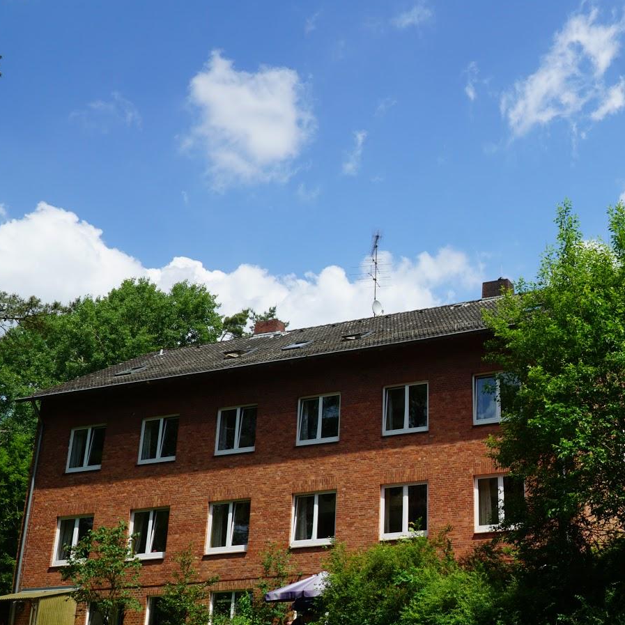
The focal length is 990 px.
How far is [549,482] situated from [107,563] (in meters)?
13.2

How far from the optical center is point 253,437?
28.7 metres

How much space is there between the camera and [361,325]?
107 ft

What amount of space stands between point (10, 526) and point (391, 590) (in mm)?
33552

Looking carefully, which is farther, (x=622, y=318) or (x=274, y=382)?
(x=274, y=382)

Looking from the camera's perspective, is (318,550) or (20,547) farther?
(20,547)

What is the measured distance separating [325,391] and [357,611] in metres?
8.78

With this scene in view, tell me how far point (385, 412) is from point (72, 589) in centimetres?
1052

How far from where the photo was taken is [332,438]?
27242 mm

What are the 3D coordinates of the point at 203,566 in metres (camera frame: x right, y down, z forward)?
(-3.00, 7.01, 27.34)

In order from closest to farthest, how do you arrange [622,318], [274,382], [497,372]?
[622,318]
[497,372]
[274,382]

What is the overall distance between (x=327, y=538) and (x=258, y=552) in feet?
6.65

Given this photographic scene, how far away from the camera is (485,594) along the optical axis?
18005 millimetres

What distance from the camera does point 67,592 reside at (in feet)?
90.3

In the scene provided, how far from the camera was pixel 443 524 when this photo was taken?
24.8 metres

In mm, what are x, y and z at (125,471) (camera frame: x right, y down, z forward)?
(-5651, 4793, 29926)

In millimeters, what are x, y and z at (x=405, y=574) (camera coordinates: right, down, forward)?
(1923, 5397, 20303)

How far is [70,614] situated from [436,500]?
1122cm

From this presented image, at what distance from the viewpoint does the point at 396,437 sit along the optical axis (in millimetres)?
26374

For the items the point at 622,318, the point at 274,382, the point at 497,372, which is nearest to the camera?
the point at 622,318

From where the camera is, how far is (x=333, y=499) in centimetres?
2676

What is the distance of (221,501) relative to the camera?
28051 mm

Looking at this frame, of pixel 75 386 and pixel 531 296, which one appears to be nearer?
pixel 531 296
